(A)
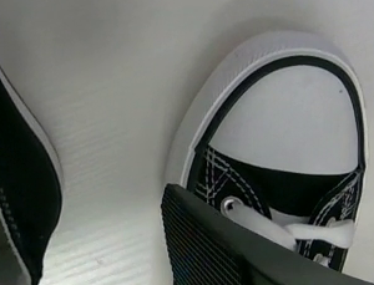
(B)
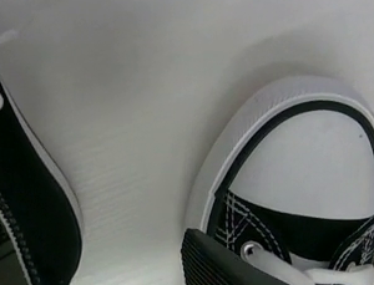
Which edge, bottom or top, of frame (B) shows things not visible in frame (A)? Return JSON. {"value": "top"}
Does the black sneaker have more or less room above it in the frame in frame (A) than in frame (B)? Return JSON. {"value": "less"}
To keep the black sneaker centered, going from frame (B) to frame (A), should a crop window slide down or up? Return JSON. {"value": "up"}
